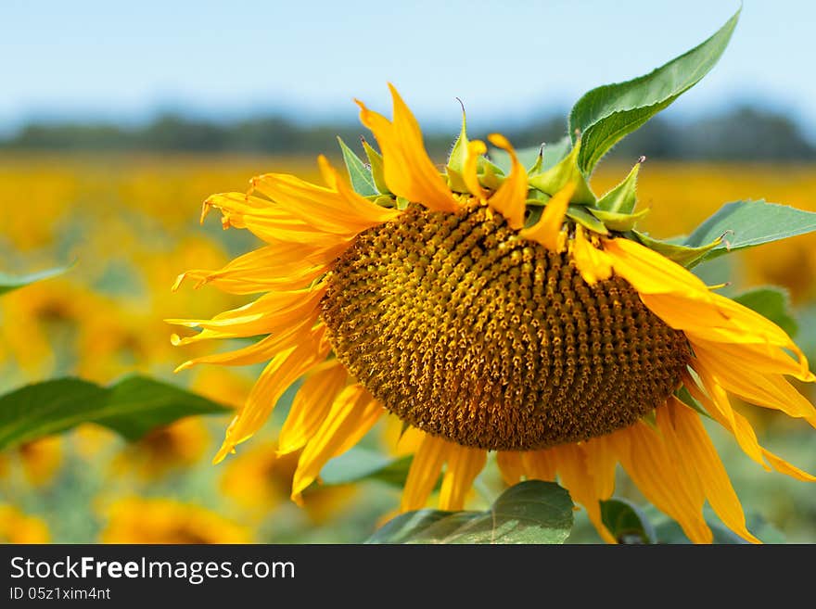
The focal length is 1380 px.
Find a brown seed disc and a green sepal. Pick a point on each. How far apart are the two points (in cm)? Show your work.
Brown seed disc: pixel (494, 334), depth ≈ 58.8 cm
Green sepal: pixel (676, 249), depth ≈ 57.3 cm
Offset in the image plane ≈ 8.3 cm
Depth offset = 58.8 - 57.3 = 1.5 cm
Total distance = √(offset in the image plane² + depth offset²) = √(8.3² + 1.5²) = 8.4 cm
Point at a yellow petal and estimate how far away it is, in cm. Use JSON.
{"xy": [256, 317], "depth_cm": 62.7}
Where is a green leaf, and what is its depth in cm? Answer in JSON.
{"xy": [490, 525], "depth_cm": 60.8}
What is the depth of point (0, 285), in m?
0.671
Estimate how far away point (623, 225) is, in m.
0.572
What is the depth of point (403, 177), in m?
0.574
